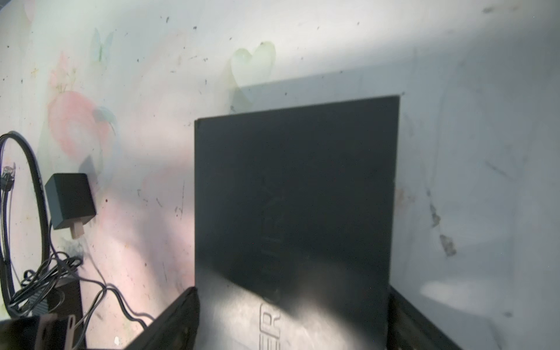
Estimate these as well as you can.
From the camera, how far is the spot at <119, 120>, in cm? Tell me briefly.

That's 19.2 centimeters.

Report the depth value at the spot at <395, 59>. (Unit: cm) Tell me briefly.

About 9.0 centimeters from the camera.

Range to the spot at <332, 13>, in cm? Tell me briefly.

It's 10.1 centimeters away.

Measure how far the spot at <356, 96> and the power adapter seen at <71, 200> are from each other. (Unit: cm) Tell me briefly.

That's roughly 28.9 centimeters.

